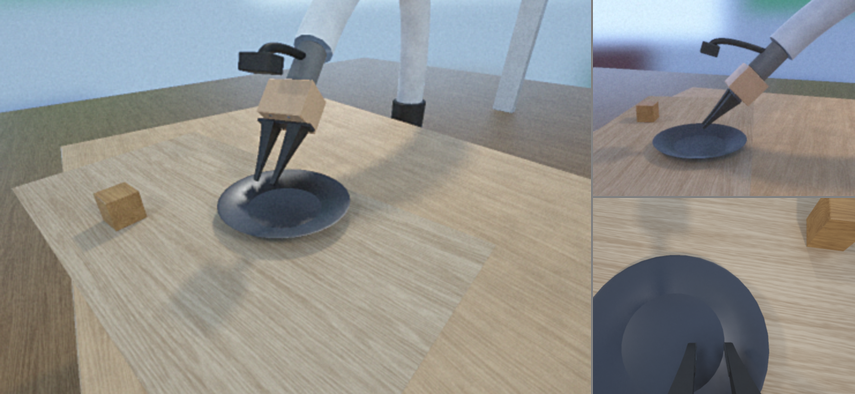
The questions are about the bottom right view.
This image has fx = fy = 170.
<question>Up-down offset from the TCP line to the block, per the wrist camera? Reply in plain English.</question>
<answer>3.7 inches up relative to the gripper axis.</answer>
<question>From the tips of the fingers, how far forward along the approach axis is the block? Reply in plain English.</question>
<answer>3.1 inches along the approach axis.</answer>
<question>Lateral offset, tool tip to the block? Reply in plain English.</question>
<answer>Approximately 5.2 inches to the right.</answer>
